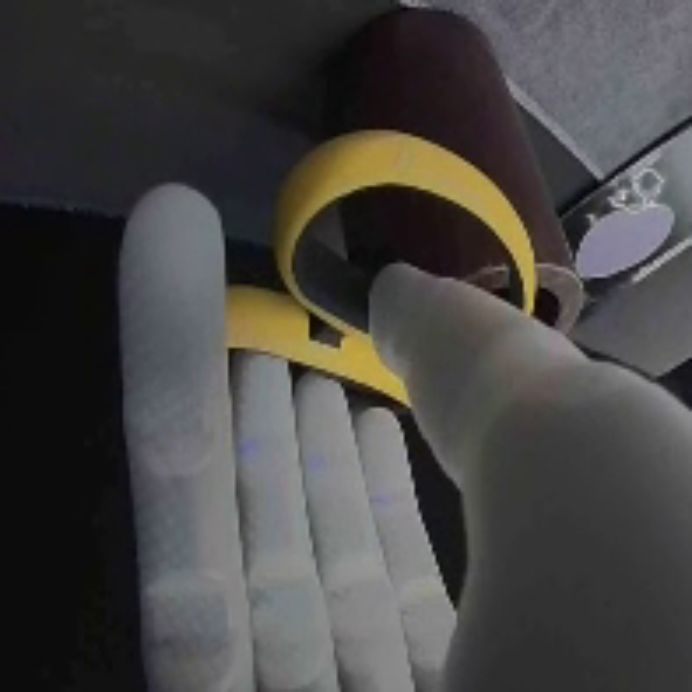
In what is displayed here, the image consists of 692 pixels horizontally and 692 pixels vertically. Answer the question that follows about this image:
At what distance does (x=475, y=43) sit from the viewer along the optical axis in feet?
0.584

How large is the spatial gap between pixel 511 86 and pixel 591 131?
0.065 m

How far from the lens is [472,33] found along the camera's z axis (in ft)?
0.597

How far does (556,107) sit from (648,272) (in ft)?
0.697

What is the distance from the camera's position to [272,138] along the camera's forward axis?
0.216 meters

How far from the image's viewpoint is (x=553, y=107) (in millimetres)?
229

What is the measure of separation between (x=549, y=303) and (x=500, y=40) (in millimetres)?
106

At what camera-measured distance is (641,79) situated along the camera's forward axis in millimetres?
214

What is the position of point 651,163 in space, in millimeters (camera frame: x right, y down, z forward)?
(184, -106, 259)

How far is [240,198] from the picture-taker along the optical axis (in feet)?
0.766

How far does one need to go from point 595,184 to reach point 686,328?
34.9cm

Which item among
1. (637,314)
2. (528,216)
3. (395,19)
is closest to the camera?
(528,216)

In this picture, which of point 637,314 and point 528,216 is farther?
point 637,314

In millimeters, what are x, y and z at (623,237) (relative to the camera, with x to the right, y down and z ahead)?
(198, -75, 312)

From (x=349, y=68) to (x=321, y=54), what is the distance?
16 mm

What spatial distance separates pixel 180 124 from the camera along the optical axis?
0.647ft

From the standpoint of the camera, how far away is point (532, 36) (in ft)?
0.642

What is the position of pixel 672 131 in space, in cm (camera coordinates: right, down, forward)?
(18.8, -12.0, 24.2)

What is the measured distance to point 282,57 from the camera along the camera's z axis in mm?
189

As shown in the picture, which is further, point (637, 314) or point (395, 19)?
point (637, 314)

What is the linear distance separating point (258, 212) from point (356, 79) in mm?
83

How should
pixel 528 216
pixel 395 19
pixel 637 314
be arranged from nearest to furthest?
pixel 528 216
pixel 395 19
pixel 637 314
